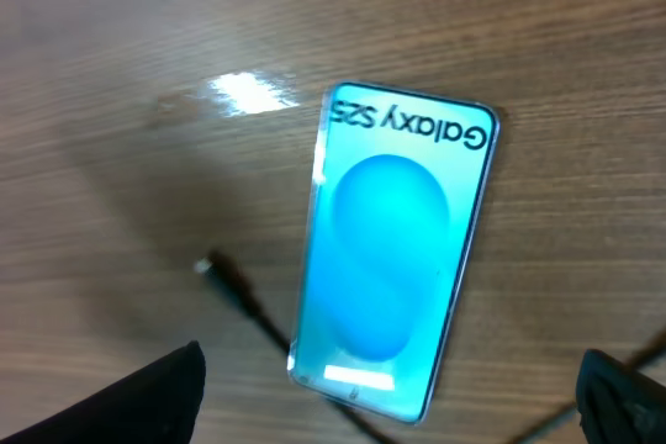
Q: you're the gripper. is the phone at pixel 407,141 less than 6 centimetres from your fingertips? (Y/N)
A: N.
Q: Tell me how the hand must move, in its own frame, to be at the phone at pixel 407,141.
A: Right by 0.6 centimetres, up by 3.5 centimetres, forward by 8.2 centimetres.
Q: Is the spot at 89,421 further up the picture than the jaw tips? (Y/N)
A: N.
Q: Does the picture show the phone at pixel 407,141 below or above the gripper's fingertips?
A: Above.
